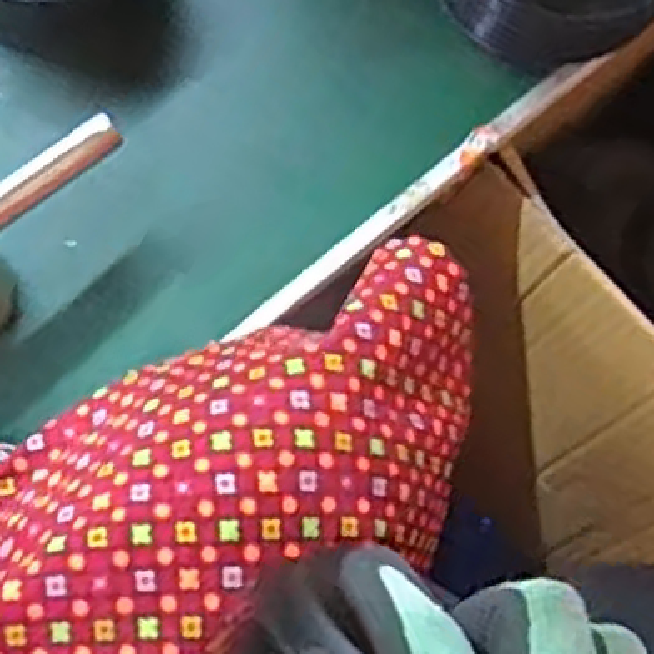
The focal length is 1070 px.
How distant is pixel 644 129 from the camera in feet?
2.656

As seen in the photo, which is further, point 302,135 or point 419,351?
point 302,135

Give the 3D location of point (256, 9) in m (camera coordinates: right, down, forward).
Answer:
(-0.037, -0.165, 0.557)

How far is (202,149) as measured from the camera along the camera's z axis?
54.0 centimetres

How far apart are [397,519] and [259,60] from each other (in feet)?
0.846

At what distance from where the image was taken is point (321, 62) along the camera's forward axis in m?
0.561

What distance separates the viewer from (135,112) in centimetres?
53.1

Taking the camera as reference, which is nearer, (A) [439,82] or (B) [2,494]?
(B) [2,494]

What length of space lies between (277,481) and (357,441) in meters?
0.037

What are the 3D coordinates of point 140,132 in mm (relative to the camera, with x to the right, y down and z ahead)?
(-92, -96, 530)

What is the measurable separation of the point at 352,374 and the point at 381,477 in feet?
0.136

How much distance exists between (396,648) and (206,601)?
0.117m

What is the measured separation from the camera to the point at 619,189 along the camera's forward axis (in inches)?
31.71

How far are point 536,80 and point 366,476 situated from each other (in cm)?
25.8

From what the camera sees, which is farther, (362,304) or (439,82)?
(439,82)

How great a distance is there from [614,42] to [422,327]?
19.7 centimetres

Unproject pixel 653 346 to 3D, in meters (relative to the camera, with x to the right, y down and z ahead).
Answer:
(0.170, 0.010, 0.568)

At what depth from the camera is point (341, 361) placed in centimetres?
41.8

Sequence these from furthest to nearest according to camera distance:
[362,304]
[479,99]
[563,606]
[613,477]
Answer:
[613,477]
[479,99]
[362,304]
[563,606]

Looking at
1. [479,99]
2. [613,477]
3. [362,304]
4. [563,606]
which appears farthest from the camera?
[613,477]

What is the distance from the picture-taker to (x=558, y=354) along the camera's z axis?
1.986 ft

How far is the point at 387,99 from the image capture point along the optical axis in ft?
1.854

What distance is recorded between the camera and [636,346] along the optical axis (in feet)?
1.879
